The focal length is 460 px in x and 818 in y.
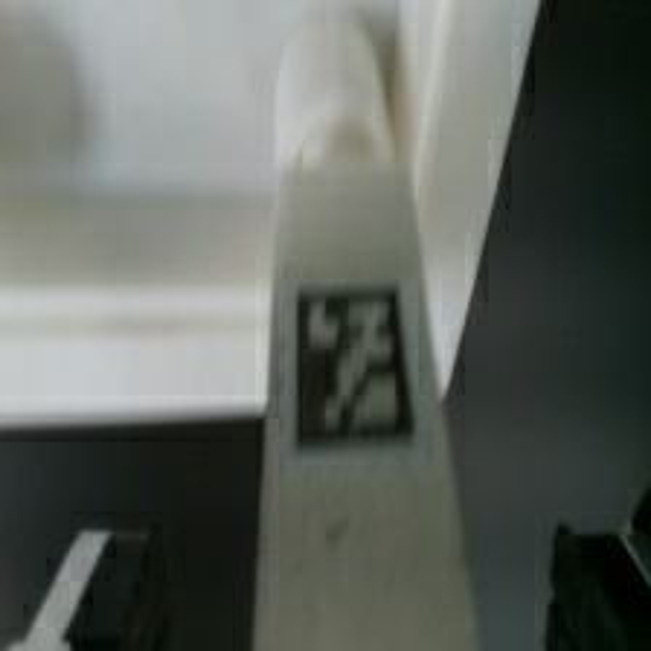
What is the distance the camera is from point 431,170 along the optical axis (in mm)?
127

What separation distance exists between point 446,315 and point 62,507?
18.7 cm

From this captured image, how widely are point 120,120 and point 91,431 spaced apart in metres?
0.094

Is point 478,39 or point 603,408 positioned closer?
point 478,39

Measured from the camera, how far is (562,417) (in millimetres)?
228

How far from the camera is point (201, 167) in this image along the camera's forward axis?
150mm

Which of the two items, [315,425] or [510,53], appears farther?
[510,53]

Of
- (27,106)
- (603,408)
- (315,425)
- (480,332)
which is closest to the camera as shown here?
(315,425)

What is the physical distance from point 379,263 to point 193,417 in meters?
0.130

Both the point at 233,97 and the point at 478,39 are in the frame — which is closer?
the point at 478,39

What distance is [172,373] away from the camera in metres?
0.149

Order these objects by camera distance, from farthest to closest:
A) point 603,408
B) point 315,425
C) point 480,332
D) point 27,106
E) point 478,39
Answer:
point 603,408 → point 480,332 → point 27,106 → point 478,39 → point 315,425

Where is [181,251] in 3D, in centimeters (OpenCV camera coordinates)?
(-4.5, -1.2, 13.9)

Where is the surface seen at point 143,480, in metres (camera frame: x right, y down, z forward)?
(-0.088, 0.043, 0.218)

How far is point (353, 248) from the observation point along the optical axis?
9.9 centimetres

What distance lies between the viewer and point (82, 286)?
5.25 inches

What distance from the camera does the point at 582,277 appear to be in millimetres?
189

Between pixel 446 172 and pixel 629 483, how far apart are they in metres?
0.205

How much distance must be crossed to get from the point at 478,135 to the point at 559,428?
0.144 m

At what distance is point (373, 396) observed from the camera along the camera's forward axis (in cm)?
8.6

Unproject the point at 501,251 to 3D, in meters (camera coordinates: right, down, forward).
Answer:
(0.067, -0.015, 0.179)

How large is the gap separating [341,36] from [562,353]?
0.455 feet

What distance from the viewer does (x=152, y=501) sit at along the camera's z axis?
0.225 m
